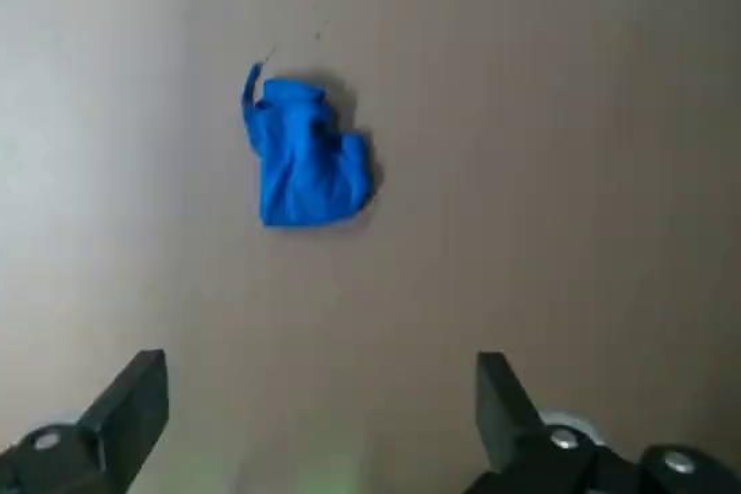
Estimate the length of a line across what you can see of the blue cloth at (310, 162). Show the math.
True size ≈ 14.3 cm
Endpoints: (296, 81), (321, 225)
Apparent size = √((321 - 296)² + (225 - 81)²) = 146 px
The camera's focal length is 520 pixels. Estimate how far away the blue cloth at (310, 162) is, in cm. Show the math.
Depth = focal length × true size / apparent size = 520 × 14.3 / 146 = 50.9 cm
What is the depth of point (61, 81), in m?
0.486
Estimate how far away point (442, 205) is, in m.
0.553
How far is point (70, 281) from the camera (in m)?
0.533
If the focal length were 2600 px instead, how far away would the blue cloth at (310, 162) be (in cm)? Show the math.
Depth = focal length × true size / apparent size = 2600 × 14.3 / 146 = 254.7 cm
